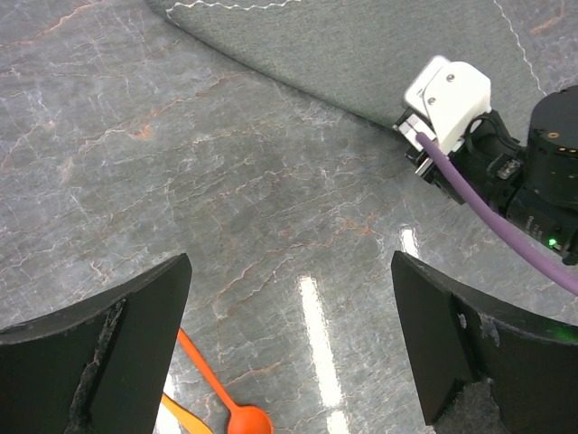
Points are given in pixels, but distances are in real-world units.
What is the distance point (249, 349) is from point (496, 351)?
1.021 feet

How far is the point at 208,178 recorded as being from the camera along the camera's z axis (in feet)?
1.191

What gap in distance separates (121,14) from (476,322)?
0.425 meters

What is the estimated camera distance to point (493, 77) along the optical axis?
19.09 inches

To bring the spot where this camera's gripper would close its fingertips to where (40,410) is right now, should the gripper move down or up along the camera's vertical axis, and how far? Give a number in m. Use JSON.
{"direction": "down", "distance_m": 0.017}

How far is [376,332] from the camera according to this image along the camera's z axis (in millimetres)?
392

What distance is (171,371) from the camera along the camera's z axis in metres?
0.332

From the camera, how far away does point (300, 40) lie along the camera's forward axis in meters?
0.411

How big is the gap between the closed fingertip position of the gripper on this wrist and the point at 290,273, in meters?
0.228

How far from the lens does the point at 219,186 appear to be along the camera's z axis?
0.365 meters

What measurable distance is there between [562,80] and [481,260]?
315mm

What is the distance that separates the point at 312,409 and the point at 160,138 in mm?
316

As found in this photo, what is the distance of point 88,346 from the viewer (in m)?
0.077

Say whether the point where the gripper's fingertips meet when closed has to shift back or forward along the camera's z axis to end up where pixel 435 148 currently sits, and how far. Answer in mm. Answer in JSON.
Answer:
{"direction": "forward", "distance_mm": 114}

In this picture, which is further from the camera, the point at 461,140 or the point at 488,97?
the point at 461,140

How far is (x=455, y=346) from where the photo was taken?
9.1 cm

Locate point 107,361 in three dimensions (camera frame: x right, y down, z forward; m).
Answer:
(-0.045, 0.034, 0.084)

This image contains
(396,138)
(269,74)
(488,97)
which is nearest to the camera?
(488,97)

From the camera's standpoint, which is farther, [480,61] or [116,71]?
[480,61]

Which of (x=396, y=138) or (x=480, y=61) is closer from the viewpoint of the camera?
(x=396, y=138)

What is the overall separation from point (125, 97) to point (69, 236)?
5.74 inches

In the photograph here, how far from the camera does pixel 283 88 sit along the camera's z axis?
0.398 metres

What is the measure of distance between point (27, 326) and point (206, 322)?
0.921ft

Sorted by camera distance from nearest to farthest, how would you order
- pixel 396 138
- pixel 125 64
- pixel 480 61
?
pixel 125 64
pixel 396 138
pixel 480 61

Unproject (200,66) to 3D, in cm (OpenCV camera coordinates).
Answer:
(-10.1, -16.2, 37.5)

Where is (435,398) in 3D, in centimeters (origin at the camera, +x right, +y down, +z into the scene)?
(4.2, 5.4, 10.5)

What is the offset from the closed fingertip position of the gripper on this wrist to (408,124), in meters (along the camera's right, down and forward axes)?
(0.089, -0.090, 0.121)
